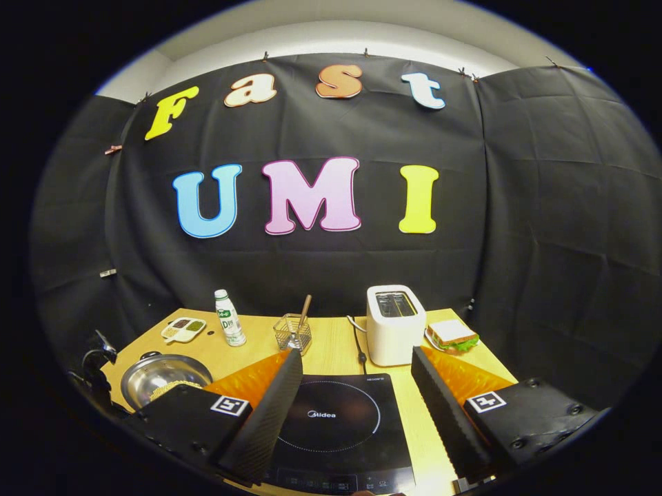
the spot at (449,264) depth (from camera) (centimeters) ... 87.4
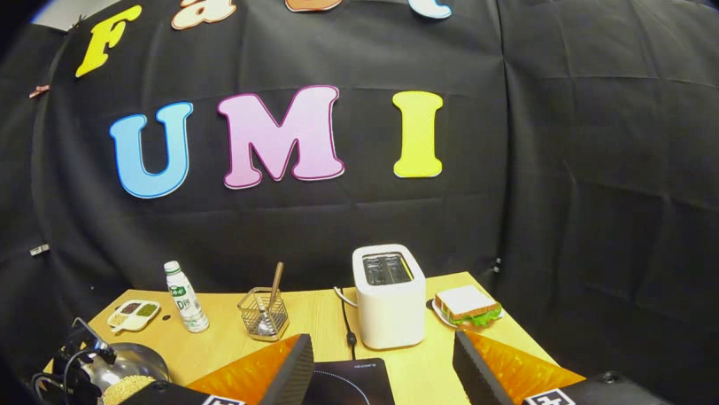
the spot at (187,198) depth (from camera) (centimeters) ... 80.6
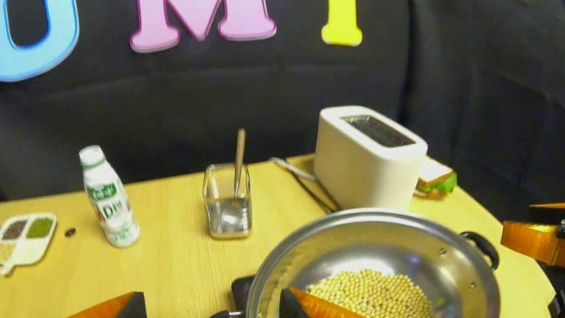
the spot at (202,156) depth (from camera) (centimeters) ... 72.1
